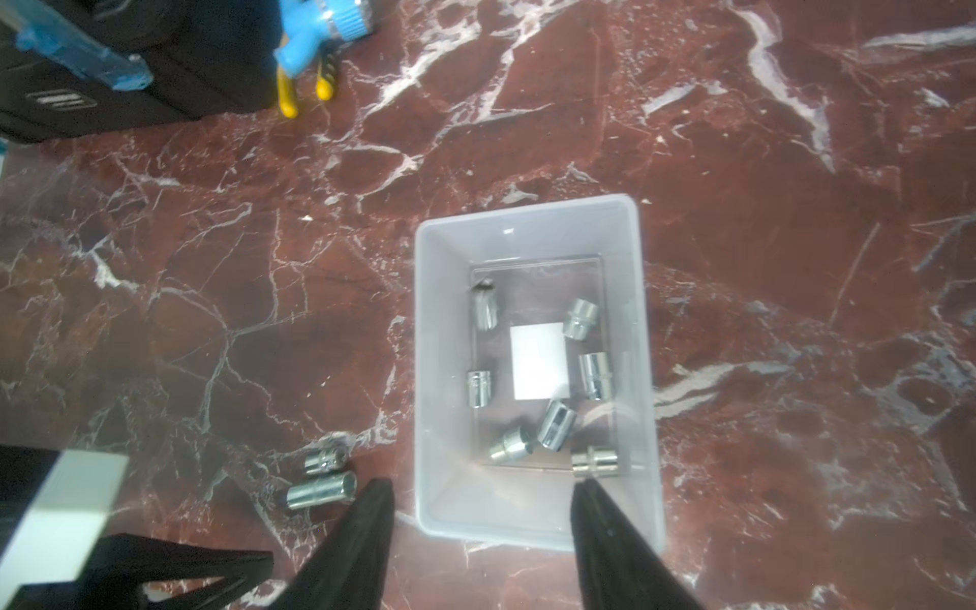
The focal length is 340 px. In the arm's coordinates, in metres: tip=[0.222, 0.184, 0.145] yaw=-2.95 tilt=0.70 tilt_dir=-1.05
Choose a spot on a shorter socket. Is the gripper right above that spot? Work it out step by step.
Shorter socket: pixel (513, 448)
Spot straight below the gripper: (534, 425)
Offset right in the picture ≈ -0.013 m
Offset up in the picture ≈ -0.013 m
Picture right, in the arm's axes = (cos(yaw), sin(yaw)) = (cos(-2.95), sin(-2.95)) = (-0.982, -0.190)
Picture up, in the arm's axes = (-sin(yaw), cos(yaw)) = (0.190, -0.982)
Move = offset right · picture right + offset up · picture up = -0.013 · (-0.982, -0.190) + (-0.013) · (0.190, -0.982) = (0.010, 0.015) m
Goal = tip + move = (0.222, 0.184) + (0.010, 0.015) = (0.232, 0.199) m
Distance to move = √(0.010² + 0.015²) = 0.018 m
Lined up (within 0.02 m)? 0.018 < 0.02, so yes
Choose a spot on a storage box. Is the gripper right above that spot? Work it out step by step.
Storage box: pixel (554, 252)
Spot straight below the gripper: (534, 425)
Offset right in the picture ≈ 0.017 m
Offset up in the picture ≈ 0.103 m
Picture right, in the arm's axes = (cos(yaw), sin(yaw)) = (cos(-2.95), sin(-2.95)) = (-0.982, -0.190)
Picture up, in the arm's axes = (-sin(yaw), cos(yaw)) = (0.190, -0.982)
Move = offset right · picture right + offset up · picture up = 0.017 · (-0.982, -0.190) + 0.103 · (0.190, -0.982) = (0.003, -0.104) m
Goal = tip + move = (0.222, 0.184) + (0.003, -0.104) = (0.225, 0.080) m
Distance to move = √(0.003² + (-0.104)²) = 0.104 m
Lined up (within 0.02 m)? 0.104 ≥ 0.02, so no
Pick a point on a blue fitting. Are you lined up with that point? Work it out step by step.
Blue fitting: pixel (316, 22)
Spot straight below the gripper: (534, 425)
Offset right in the picture ≈ -0.160 m
Offset up in the picture ≈ 0.284 m
Picture right, in the arm's axes = (cos(yaw), sin(yaw)) = (cos(-2.95), sin(-2.95)) = (-0.982, -0.190)
Picture up, in the arm's axes = (-sin(yaw), cos(yaw)) = (0.190, -0.982)
Move = offset right · picture right + offset up · picture up = -0.160 · (-0.982, -0.190) + 0.284 · (0.190, -0.982) = (0.211, -0.248) m
Goal = tip + move = (0.222, 0.184) + (0.211, -0.248) = (0.433, -0.064) m
Distance to move = √(0.211² + (-0.248)²) = 0.326 m
Lined up (within 0.02 m)? 0.326 ≥ 0.02, so no
